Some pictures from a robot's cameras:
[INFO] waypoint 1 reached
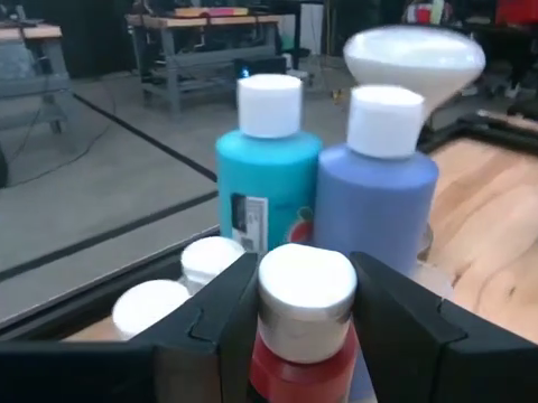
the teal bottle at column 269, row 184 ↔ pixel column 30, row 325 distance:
189 mm.
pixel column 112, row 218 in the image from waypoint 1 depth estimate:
1938 mm.
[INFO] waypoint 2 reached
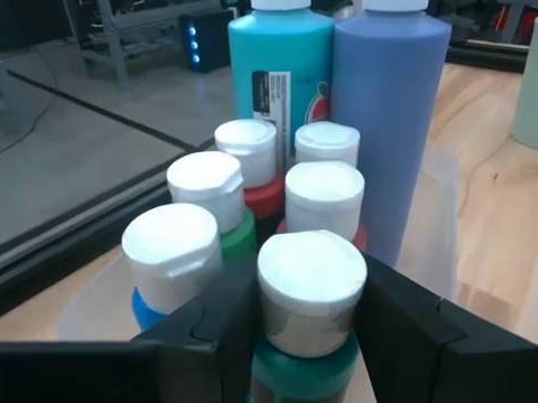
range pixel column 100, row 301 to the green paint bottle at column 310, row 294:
161 mm.
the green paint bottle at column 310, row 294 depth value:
84 mm.
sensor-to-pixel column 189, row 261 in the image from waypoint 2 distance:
98 mm.
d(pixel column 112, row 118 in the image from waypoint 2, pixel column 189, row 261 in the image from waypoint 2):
2844 mm.
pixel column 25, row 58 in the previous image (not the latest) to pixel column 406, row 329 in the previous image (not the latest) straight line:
3242 mm.
